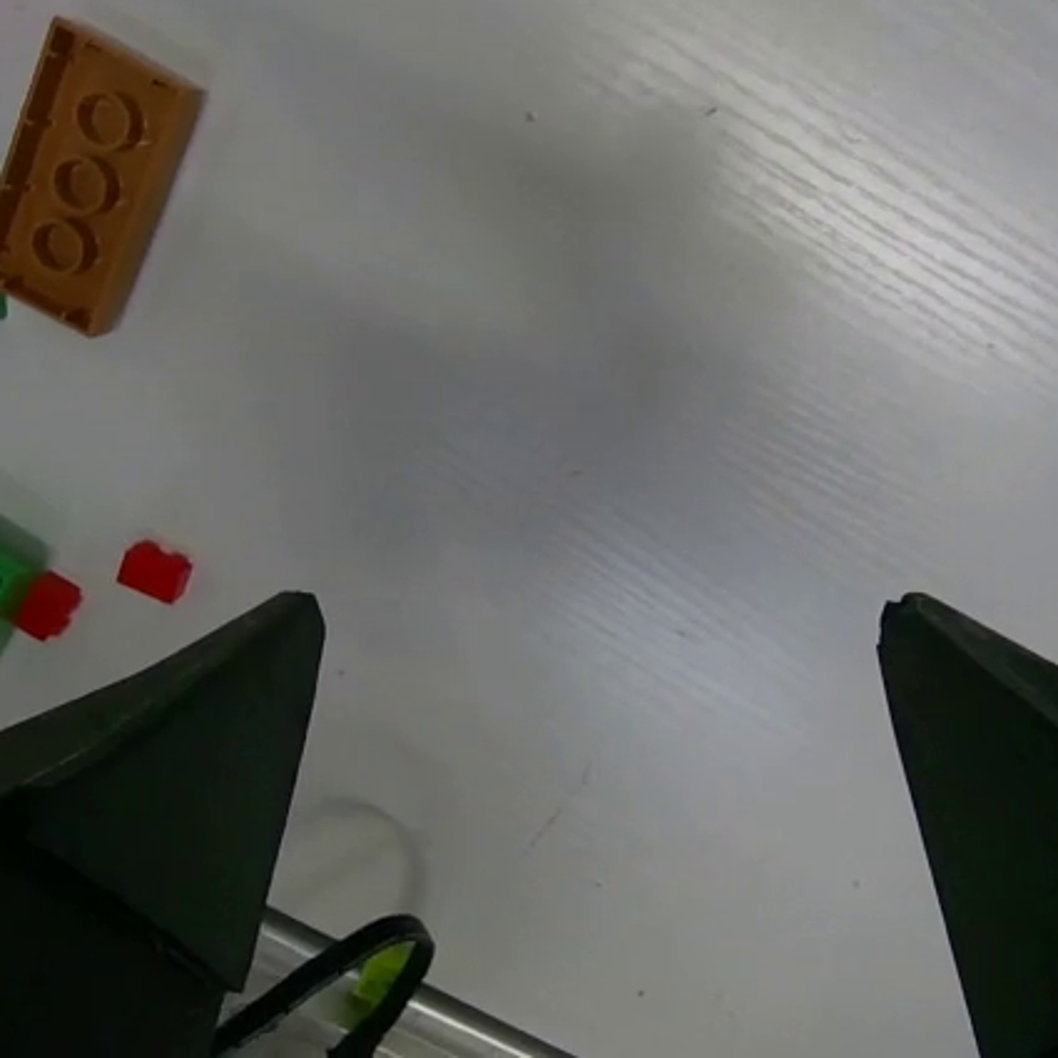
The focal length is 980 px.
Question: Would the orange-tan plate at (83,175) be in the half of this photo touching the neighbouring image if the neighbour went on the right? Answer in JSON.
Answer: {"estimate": "no"}

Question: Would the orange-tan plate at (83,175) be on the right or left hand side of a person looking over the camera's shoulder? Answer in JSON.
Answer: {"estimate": "left"}

